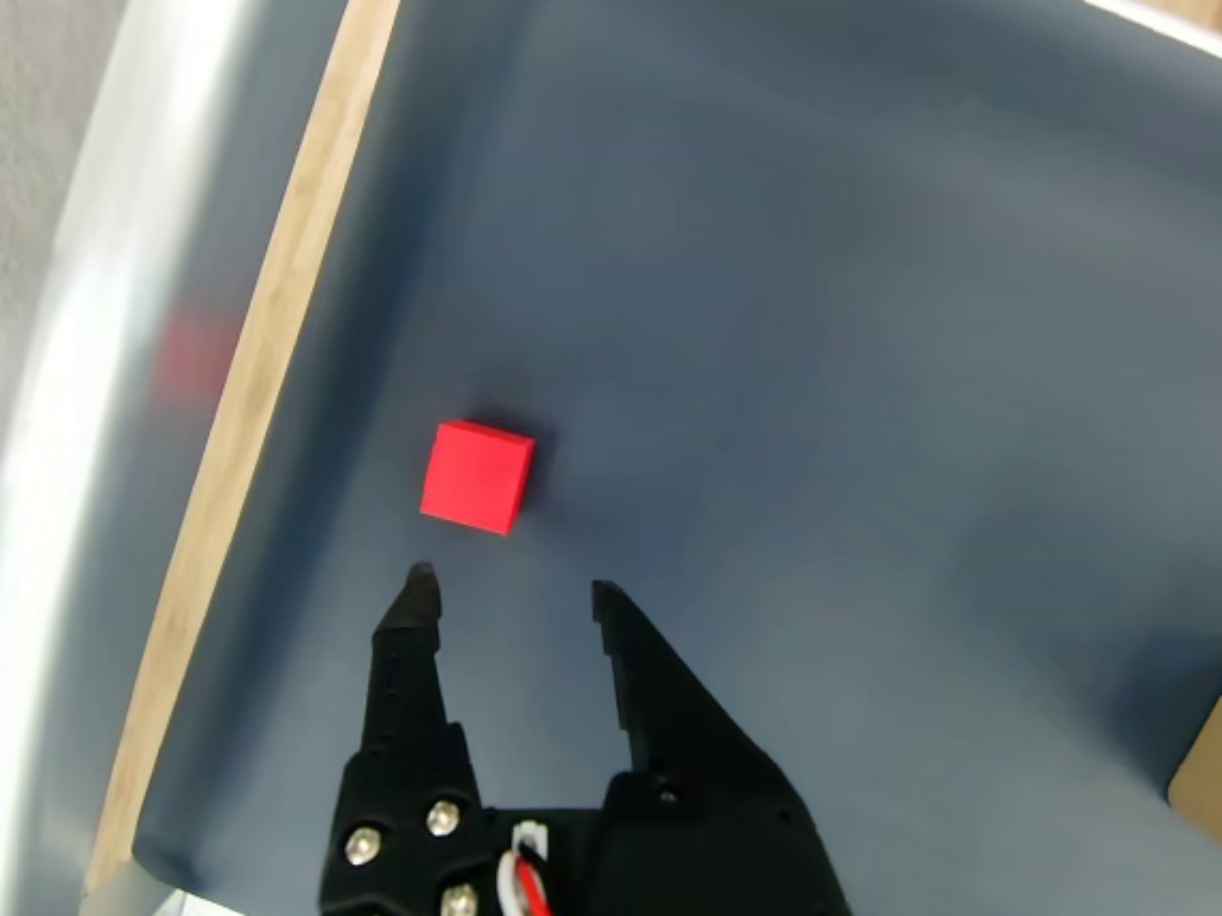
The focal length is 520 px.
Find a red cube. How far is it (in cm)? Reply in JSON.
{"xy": [478, 465], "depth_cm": 17.5}
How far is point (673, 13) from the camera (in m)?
0.166
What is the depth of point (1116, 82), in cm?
15.1
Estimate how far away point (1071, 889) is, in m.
0.188
